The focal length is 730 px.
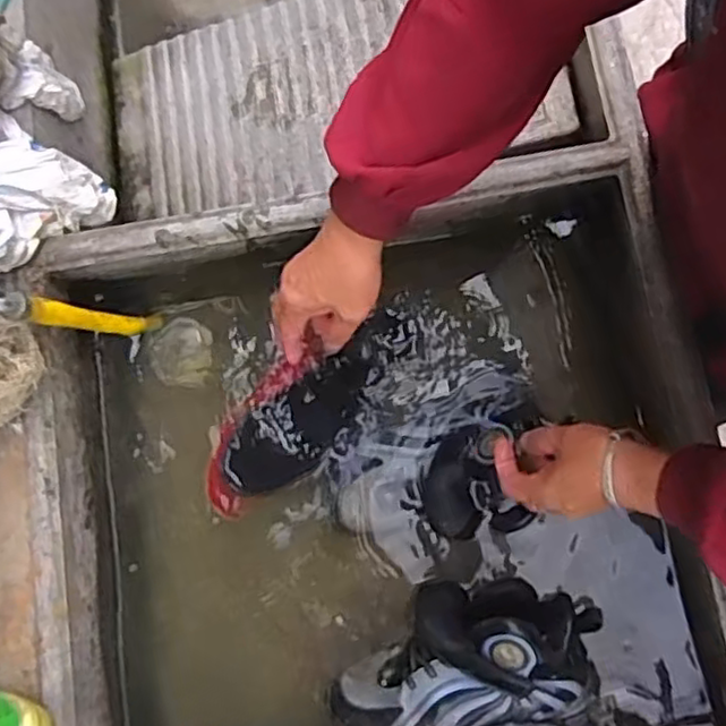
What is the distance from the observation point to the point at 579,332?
0.64 m

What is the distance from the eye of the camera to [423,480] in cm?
64.1

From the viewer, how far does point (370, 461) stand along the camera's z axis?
65.1 centimetres

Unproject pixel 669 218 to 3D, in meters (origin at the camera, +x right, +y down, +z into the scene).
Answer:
(0.234, -0.112, 0.529)

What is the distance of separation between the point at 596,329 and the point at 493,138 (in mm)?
256

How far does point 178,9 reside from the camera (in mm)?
805

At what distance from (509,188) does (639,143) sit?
0.11 meters

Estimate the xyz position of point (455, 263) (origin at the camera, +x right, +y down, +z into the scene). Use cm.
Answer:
(8.7, -9.4, 65.0)

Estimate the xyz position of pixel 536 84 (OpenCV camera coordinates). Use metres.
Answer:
(0.110, -0.177, 0.435)

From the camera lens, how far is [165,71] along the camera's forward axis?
76.1 centimetres

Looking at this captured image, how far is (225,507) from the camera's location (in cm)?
65.7

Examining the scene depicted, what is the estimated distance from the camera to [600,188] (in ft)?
2.01

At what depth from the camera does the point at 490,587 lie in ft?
2.03

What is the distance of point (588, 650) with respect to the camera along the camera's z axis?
610mm

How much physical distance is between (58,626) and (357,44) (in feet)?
1.86

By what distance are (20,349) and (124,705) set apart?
306 mm

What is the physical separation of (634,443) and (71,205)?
1.600ft

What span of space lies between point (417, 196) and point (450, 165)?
0.099 feet
